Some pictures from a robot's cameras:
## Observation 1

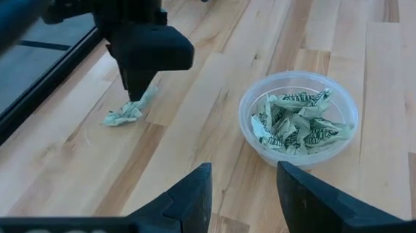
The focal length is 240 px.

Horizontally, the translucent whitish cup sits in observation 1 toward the right.
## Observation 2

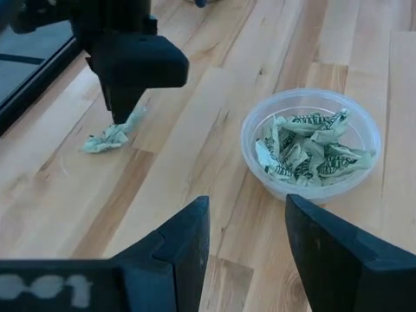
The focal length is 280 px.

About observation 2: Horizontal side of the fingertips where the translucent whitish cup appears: right
